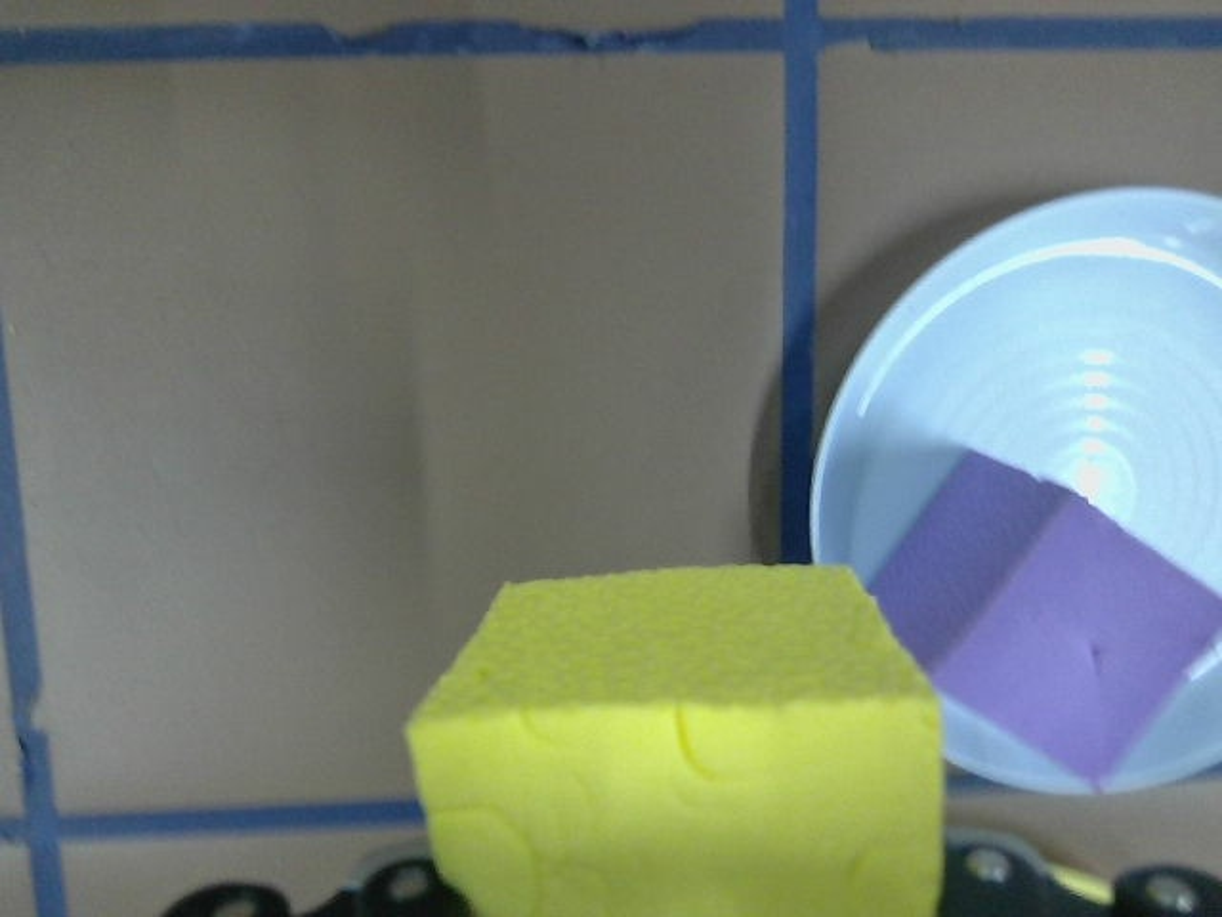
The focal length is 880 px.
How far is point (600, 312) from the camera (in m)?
0.27
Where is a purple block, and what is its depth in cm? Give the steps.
Location: (1037, 612)
Edges: (973, 707), (1109, 517)
Span in pixels = √((1109 - 973)² + (707 - 517)²) = 234 px
Physical span ≈ 6.0 cm
Depth = focal length · physical span / span in pixels = 880 · 6.0 / 234 = 22.6 cm
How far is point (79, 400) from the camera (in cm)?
26.2
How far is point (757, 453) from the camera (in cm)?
27.5
